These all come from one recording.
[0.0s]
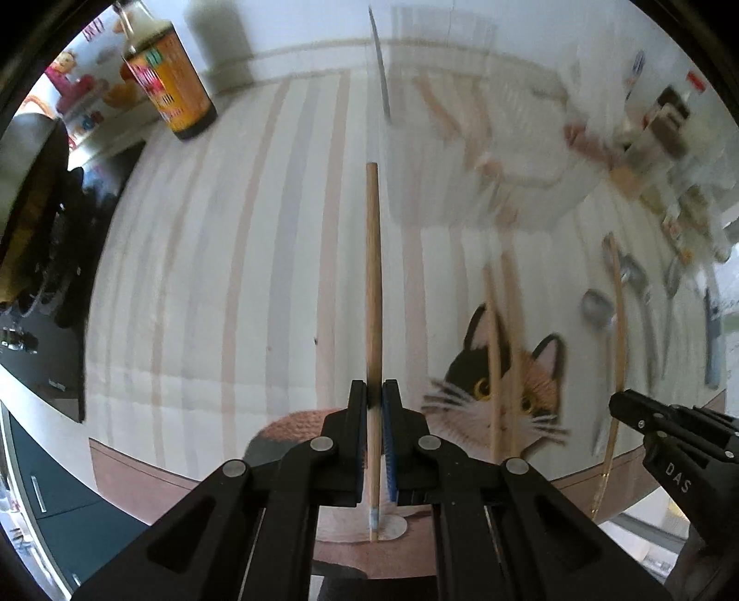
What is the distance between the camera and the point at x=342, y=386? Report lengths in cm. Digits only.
19.7
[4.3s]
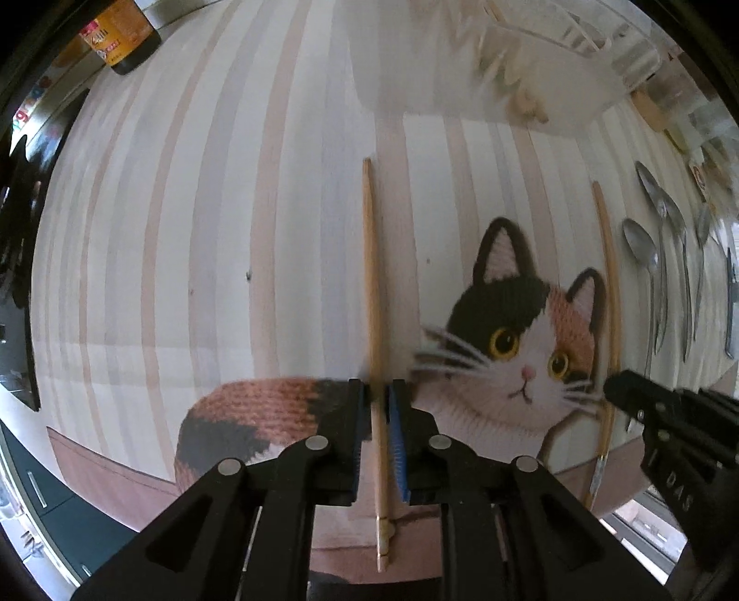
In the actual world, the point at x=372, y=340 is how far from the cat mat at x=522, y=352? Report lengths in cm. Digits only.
8.1
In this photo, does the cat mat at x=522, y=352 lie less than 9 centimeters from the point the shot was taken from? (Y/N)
N
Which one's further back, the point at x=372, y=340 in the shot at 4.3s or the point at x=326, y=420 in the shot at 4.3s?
point at x=372, y=340 in the shot at 4.3s
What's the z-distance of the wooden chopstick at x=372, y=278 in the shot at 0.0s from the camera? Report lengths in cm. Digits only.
13.0
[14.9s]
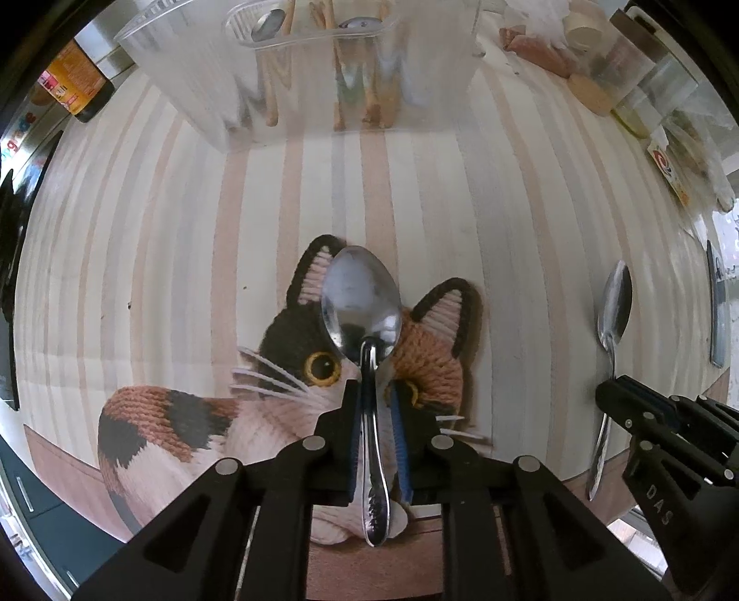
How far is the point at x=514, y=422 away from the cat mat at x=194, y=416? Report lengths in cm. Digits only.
17.8
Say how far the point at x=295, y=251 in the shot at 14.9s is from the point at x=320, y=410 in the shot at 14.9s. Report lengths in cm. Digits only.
8.1
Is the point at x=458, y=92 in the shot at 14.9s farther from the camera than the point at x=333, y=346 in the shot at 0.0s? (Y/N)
N
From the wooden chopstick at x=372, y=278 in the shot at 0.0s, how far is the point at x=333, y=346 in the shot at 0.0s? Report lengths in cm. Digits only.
8.9
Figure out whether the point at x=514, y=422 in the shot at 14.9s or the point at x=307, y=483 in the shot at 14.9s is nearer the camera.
point at x=307, y=483 in the shot at 14.9s
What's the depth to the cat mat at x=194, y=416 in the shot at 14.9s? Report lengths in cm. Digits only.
12.7
